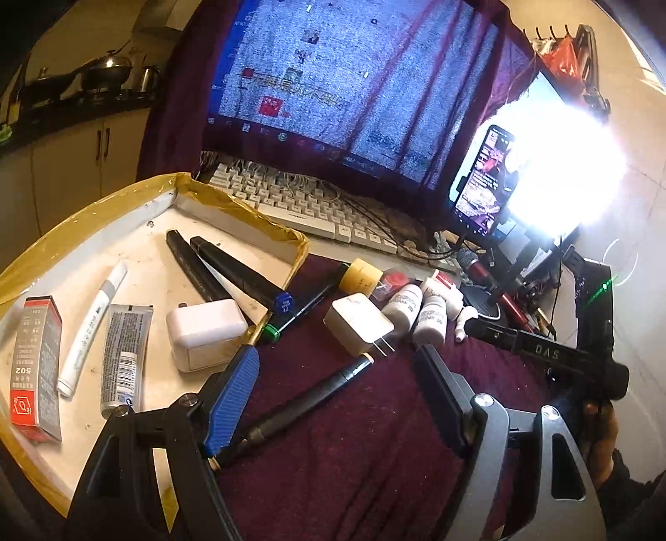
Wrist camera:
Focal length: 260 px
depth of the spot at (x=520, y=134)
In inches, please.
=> The camera is 9.9 in from the spot at (x=520, y=134).
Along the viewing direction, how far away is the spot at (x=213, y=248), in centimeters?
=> Looks like 20.1 cm.
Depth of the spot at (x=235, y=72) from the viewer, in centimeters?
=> Estimated at 25.9 cm.
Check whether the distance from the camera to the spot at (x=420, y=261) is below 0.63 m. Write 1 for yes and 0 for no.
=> 1
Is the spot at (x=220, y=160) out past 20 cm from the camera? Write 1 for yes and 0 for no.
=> 1
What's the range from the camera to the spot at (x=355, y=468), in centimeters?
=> 13.5 cm, roughly.
